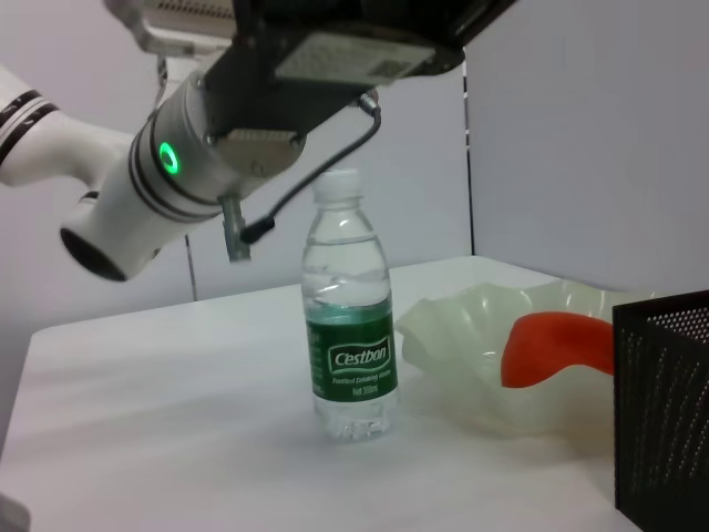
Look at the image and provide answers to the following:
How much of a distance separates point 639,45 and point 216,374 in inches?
20.07

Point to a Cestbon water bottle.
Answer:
(351, 334)

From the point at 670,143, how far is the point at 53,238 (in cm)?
69.1

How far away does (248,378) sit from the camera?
0.577 metres

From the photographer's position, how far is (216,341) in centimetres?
68.2

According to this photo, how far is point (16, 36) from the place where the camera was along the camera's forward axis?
761 millimetres

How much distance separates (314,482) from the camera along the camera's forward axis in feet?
1.307

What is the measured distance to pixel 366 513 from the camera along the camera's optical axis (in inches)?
14.25

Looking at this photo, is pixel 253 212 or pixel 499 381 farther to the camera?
pixel 253 212

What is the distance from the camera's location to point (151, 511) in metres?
0.381

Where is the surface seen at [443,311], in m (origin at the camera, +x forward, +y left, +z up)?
(0.554, -0.068, -0.037)

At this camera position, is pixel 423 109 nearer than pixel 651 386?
No

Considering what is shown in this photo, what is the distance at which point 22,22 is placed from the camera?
761 millimetres

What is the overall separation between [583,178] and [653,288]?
0.148m

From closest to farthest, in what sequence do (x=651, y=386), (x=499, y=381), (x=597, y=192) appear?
1. (x=651, y=386)
2. (x=499, y=381)
3. (x=597, y=192)

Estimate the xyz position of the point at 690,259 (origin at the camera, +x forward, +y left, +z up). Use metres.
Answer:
(0.648, -0.314, 0.007)

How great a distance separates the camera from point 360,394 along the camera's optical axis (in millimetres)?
434

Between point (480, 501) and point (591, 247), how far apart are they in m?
0.476
